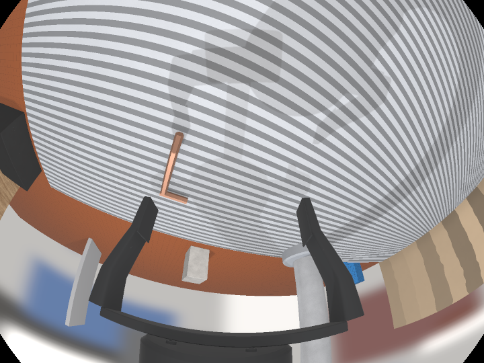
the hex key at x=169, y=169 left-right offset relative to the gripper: Left 0.055 metres
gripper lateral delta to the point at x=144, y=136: Left 0.074 metres
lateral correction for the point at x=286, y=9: Right 0.040 metres
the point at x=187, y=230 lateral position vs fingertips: Left 0.069 metres
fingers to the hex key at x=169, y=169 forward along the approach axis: 0.042 metres
